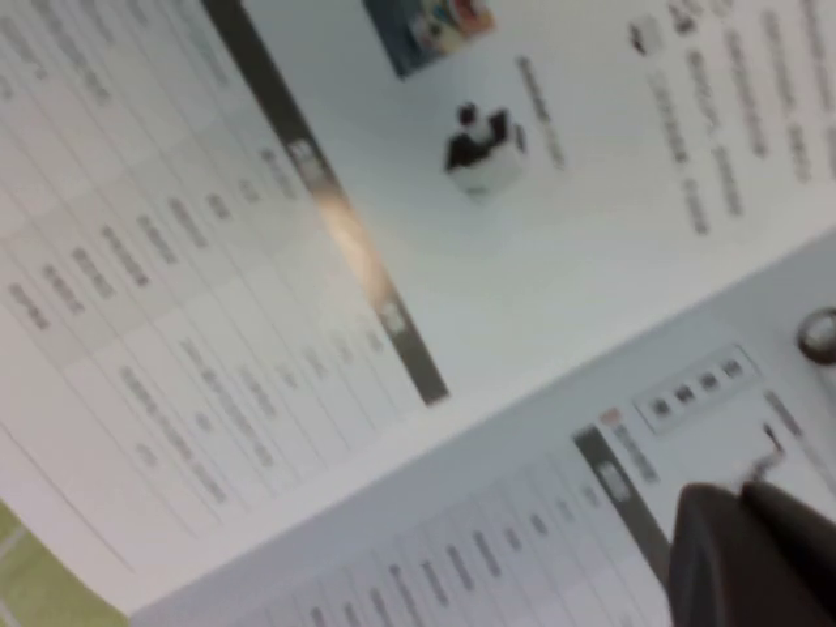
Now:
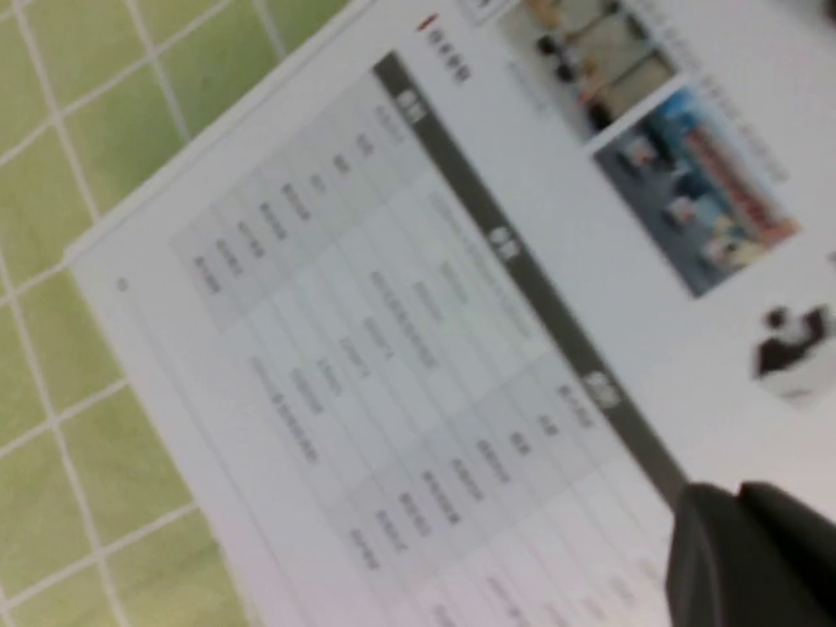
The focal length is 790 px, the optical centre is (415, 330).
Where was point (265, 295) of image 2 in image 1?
out of view
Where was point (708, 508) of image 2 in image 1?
on the gripper
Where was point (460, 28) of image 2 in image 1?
out of view
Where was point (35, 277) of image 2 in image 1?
out of view
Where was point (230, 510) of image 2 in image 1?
out of view
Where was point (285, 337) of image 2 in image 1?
out of view
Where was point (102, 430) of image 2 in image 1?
out of view
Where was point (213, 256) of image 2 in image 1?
out of view
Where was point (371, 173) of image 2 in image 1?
out of view
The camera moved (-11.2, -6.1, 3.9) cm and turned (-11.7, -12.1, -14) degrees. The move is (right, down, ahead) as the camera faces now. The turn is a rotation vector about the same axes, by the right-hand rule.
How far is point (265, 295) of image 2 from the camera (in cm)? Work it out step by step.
In image 1: out of view, so can't triangulate
Depth ≈ 24.4 cm
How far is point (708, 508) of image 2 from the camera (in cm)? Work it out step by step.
In image 1: it moves with the camera, so can't triangulate
Depth ≈ 10.5 cm
